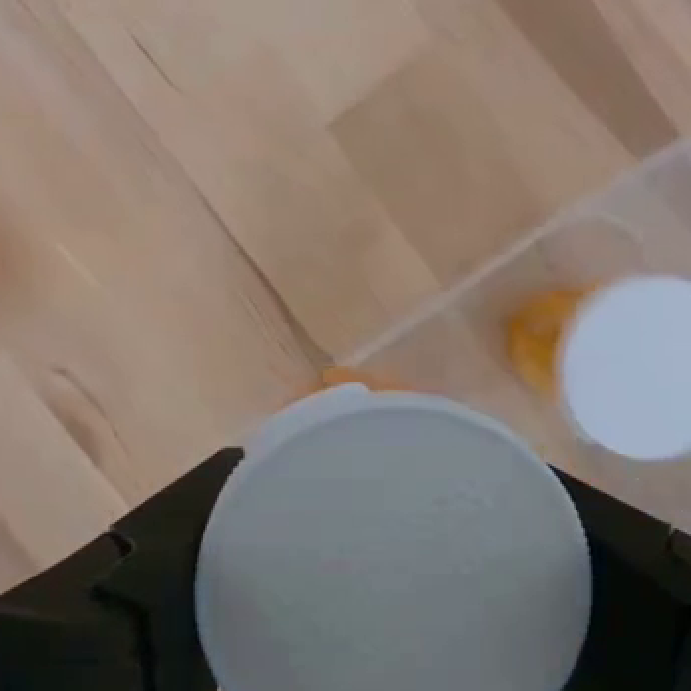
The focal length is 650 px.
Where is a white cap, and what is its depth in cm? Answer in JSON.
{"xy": [654, 349], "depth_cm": 14.9}
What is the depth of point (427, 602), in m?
0.068
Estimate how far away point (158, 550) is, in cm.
6.9
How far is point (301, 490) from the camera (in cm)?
6.8
